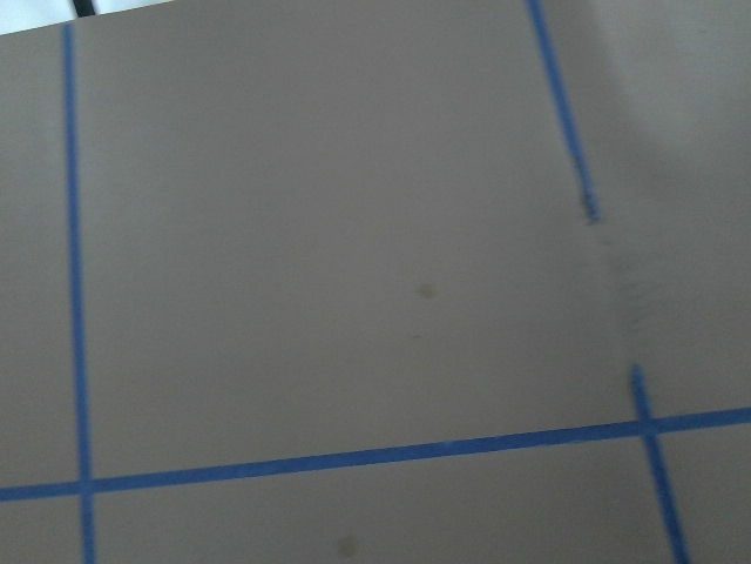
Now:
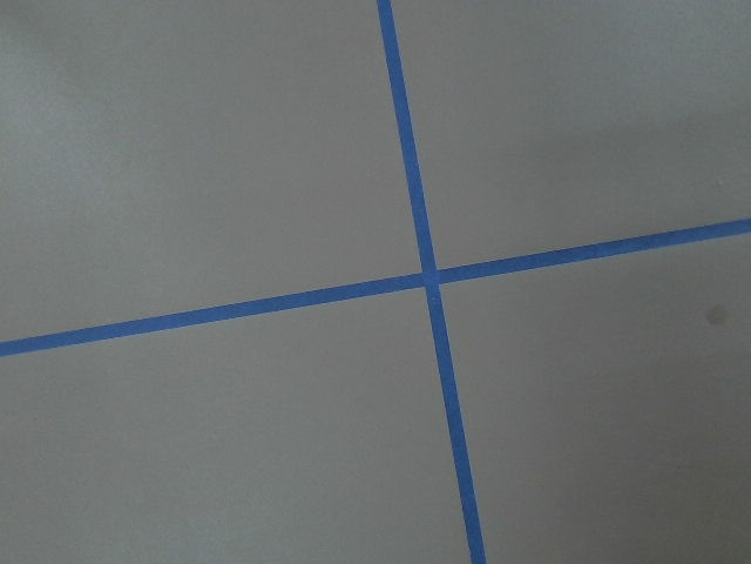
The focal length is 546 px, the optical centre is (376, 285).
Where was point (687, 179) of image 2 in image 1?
[322, 408]
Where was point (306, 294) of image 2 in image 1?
out of view
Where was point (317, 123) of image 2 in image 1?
[9, 337]
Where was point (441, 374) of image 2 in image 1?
out of view
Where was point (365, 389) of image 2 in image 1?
out of view
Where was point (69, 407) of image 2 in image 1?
out of view
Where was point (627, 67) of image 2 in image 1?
[278, 298]
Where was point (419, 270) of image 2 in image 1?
[75, 479]
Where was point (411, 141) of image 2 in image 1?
[84, 358]
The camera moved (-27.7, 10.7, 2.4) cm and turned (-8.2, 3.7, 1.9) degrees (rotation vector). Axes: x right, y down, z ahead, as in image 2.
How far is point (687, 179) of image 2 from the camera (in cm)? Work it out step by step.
In image 1: (322, 408)
Lens distortion: small
Corrected for the turn = (322, 408) rotated by (8.2, -3.7, -1.9) degrees = (290, 331)
Shift in x = 290 - 687 = -397 px
Pixels from centre = 290 - 376 = -86 px
Depth = (focal length * move right - pixels from centre * move ahead) / shift = (546 * (-27.7) - (-86) * 2.4) / (-397) = (-15124.2 - (-206.4)) / (-397) = -14917.8 / (-397) = 37.6 cm
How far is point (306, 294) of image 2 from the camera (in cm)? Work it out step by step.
In image 1: out of view, so can't triangulate
Depth by eye: about 38.7 cm
